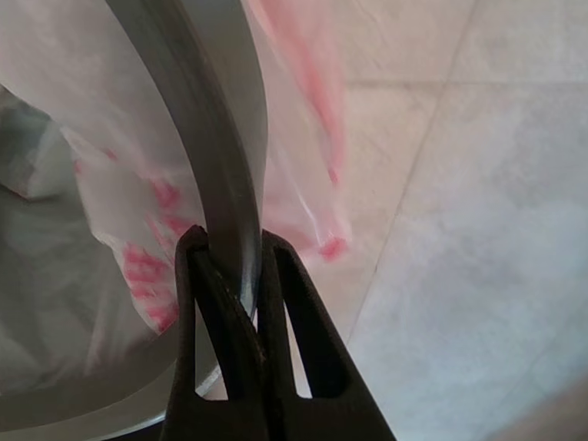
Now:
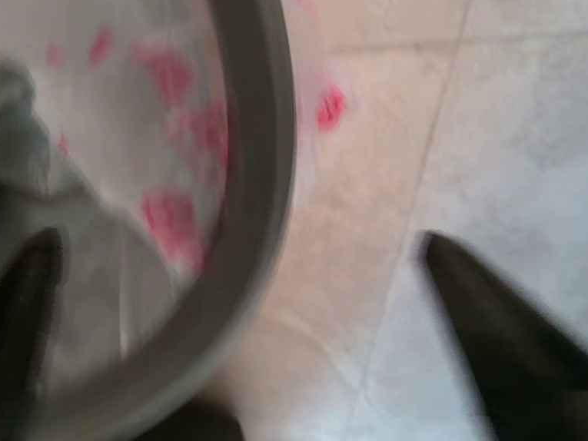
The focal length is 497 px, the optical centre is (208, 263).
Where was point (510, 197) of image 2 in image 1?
[487, 231]
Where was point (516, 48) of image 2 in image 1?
[502, 94]
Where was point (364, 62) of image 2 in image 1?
[353, 95]
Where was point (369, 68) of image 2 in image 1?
[358, 101]
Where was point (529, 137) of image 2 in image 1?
[509, 178]
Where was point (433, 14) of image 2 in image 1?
[423, 57]
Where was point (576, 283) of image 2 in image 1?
[544, 315]
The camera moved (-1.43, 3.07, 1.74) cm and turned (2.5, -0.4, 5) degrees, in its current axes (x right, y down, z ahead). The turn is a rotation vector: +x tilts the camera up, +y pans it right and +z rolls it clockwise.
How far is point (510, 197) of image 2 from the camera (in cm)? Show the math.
Match in image 1: (487, 231)
Lens distortion: small
Without the rotation = (487, 231) rotated by (-2.5, 0.4, -5) degrees = (488, 228)
Shift in y = 228 - 197 = 31 px
Pixels from centre = 228 - 263 = -35 px
Depth = (focal length * move down - pixels from centre * move ahead) / shift = (497 * 3.07 - (-35) * 1.74) / 31 = (1525.79 - (-60.9)) / 31 = 1586.69 / 31 = 51.2 cm
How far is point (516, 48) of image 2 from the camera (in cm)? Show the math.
Match in image 1: (502, 94)
Lens distortion: small
Without the rotation = (502, 94) rotated by (-2.5, 0.4, -5) degrees = (488, 93)
Shift in y = 93 - 48 = 45 px
Pixels from centre = 93 - 263 = -170 px
Depth = (focal length * move down - pixels from centre * move ahead) / shift = (497 * 3.07 - (-170) * 1.74) / 45 = (1525.79 - (-295.8)) / 45 = 1821.59 / 45 = 40.5 cm
